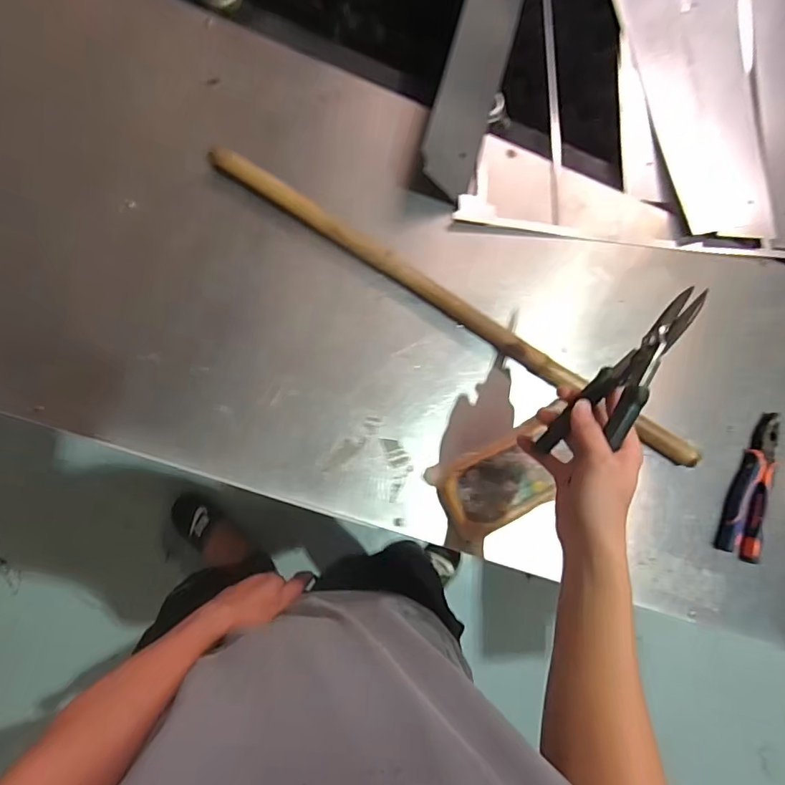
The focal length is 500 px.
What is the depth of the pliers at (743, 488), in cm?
64.8
